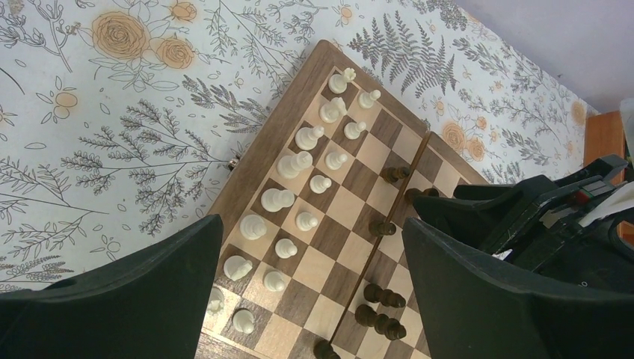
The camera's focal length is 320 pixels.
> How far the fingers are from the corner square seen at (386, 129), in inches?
Distance is 7.8 inches.
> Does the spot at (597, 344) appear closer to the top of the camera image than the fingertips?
Nope.
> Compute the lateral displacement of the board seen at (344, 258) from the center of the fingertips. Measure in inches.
It comes to 1.0 inches to the right.
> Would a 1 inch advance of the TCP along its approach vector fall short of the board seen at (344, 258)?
Yep
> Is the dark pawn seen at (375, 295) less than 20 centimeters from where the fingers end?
Yep
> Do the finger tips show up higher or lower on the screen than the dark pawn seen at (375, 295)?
In the picture, the finger tips appear higher than the dark pawn seen at (375, 295).
